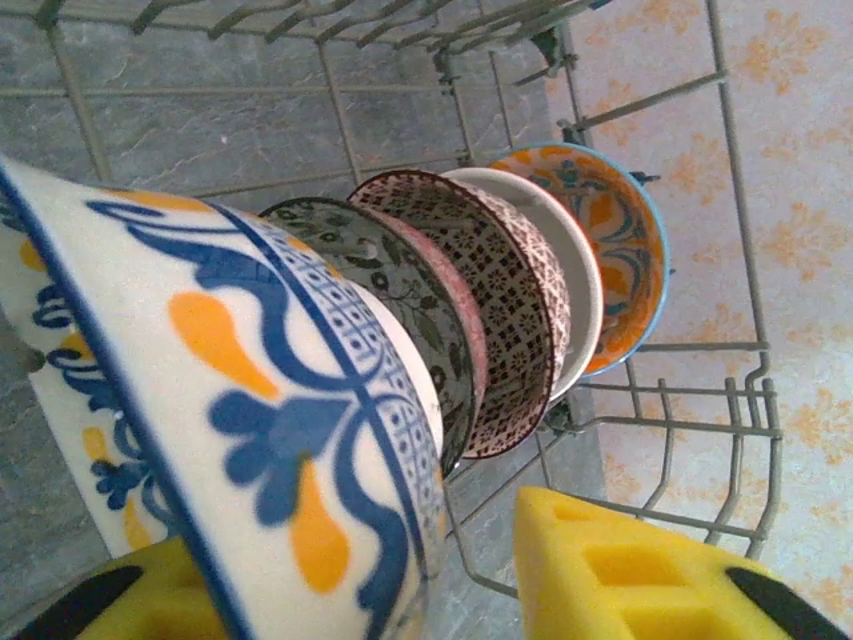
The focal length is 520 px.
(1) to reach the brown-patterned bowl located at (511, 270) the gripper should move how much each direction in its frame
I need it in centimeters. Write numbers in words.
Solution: Right: three centimetres, then up: one centimetre, then forward: nine centimetres
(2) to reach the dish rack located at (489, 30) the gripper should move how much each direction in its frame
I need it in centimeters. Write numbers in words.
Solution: Right: three centimetres, then up: nine centimetres, then forward: twenty-four centimetres
